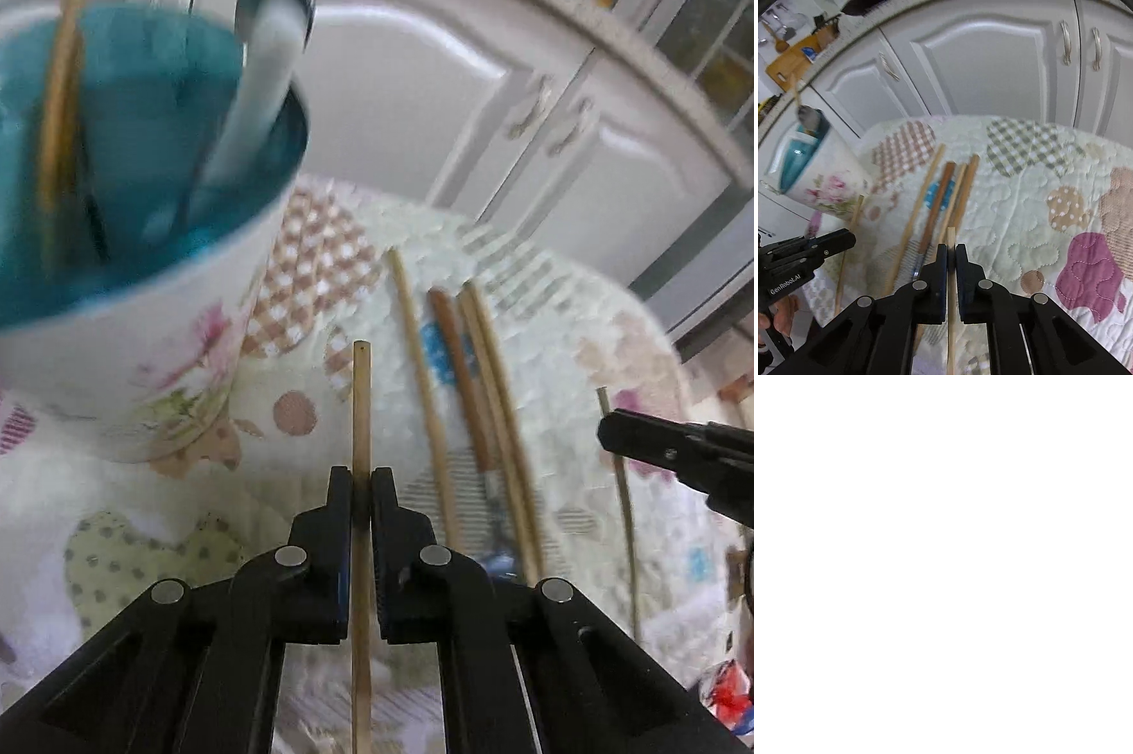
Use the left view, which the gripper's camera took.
Question: The patchwork quilt at pixel (586, 351) to the white spoon at pixel (260, 74), how far in centimetres? Return JSON.
Answer: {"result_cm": 28.5}

Question: The spot at pixel (548, 327) to the spot at pixel (153, 391), how far in centimetres? Return JSON.
Answer: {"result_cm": 26.3}

Question: The spot at pixel (560, 597) to the spot at pixel (296, 392), how far in centimetres? Return JSON.
Answer: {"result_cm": 14.2}

Question: The spot at pixel (549, 512) to the spot at pixel (461, 535), how far in centimetres? Return JSON.
Answer: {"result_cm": 6.1}

Question: Looking at this photo, what's the depth of the white spoon at pixel (260, 74) in centimetres? Return JSON.
Answer: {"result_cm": 7.6}

Question: what depth is the patchwork quilt at pixel (586, 351) at
Report lengths in centimetres. Return JSON.
Answer: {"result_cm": 27.8}

Question: How far into the scene is the spot at pixel (548, 327), counting from the camera in centimetres? Return JSON.
Answer: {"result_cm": 27.3}

Question: So how far away from us is the spot at pixel (153, 391) in this picture in centimetres? Return JSON.
Answer: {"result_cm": 8.8}

